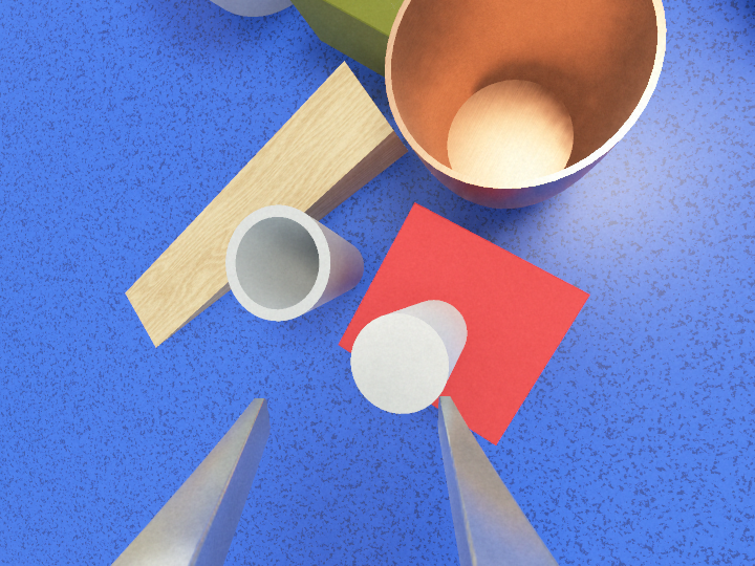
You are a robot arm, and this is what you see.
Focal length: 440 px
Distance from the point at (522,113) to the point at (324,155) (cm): 10.5
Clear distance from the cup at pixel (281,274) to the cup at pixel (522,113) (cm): 4.9
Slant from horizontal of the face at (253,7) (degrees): 80
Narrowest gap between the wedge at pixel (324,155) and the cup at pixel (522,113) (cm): 1.4
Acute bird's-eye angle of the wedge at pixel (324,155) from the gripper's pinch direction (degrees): 33
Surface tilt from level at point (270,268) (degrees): 83
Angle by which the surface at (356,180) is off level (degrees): 90
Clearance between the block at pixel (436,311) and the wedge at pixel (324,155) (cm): 4.3
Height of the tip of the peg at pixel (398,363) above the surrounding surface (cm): 6.6
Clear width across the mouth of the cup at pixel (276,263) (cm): 3.9
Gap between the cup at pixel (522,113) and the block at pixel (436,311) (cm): 1.1
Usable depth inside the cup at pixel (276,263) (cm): 7.3
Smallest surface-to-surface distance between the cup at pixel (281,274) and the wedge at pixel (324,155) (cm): 1.2
